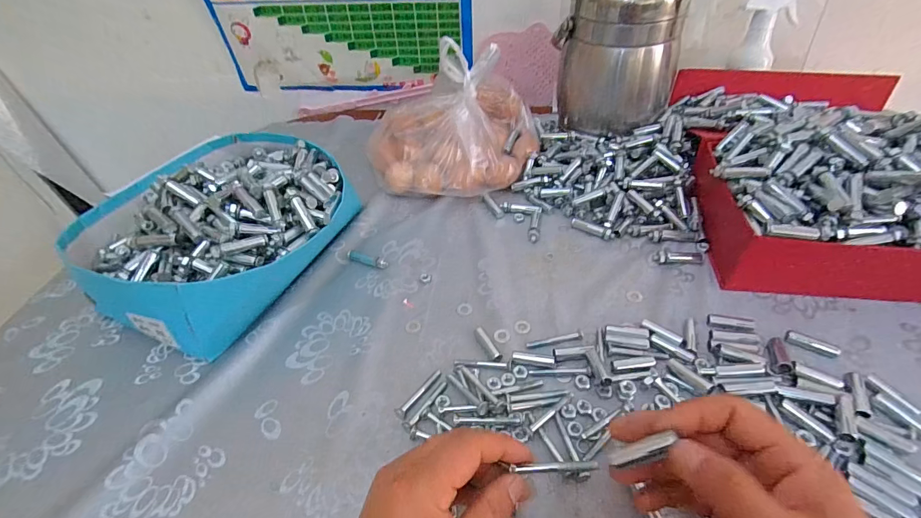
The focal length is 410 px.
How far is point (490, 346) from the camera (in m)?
0.402
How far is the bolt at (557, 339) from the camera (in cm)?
40.7
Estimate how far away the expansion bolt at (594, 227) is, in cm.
51.6
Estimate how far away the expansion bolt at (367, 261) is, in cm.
50.9
